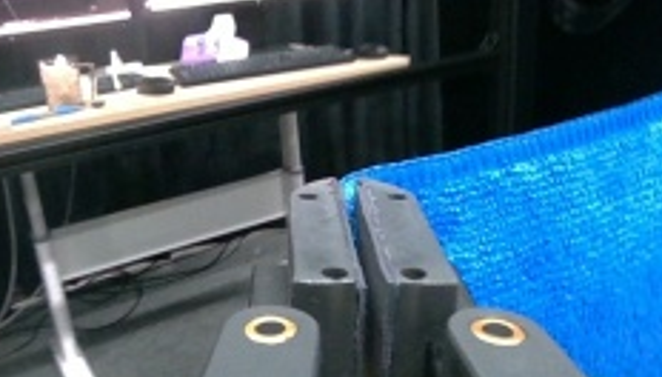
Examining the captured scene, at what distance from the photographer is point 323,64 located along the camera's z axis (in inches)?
56.99

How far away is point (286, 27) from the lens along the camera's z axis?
2.153m

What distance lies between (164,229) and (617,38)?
1204mm

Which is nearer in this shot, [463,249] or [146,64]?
[463,249]

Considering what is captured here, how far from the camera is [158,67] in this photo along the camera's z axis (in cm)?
159.6

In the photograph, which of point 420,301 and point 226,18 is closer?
point 420,301

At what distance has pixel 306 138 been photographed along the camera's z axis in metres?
2.360

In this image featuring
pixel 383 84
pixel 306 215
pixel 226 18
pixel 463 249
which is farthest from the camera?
pixel 226 18

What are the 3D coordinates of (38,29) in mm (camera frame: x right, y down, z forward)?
(-668, -361, 1369)

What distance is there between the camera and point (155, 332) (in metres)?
1.741

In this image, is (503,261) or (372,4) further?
(372,4)

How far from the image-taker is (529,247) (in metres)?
0.153

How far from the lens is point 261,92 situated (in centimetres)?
121.4

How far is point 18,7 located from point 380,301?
149.8cm

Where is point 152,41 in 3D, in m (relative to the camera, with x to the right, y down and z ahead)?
(-0.478, -0.392, 1.630)

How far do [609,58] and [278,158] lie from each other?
3.948ft

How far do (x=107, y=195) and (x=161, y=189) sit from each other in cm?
18.7

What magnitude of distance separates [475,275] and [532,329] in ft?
0.237

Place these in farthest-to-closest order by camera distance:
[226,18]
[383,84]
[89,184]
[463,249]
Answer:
1. [89,184]
2. [226,18]
3. [383,84]
4. [463,249]

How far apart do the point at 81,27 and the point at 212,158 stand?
0.758 metres

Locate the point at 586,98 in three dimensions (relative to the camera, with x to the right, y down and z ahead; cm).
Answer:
(57.8, -20.4, 145.7)

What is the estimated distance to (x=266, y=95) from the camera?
46.09 inches

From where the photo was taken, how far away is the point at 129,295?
193.5 centimetres
